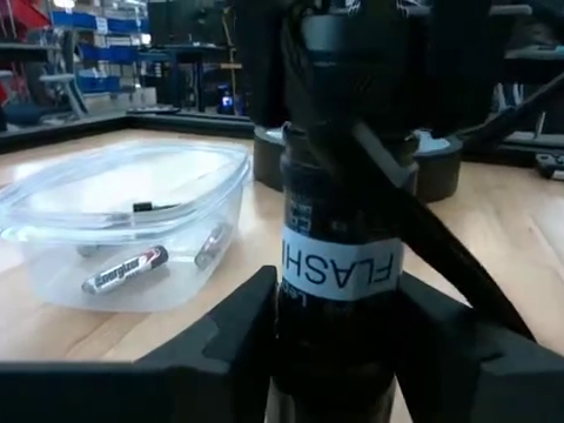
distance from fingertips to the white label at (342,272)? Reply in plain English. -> Right now, the white label at (342,272) is 37 mm from the gripper tips.
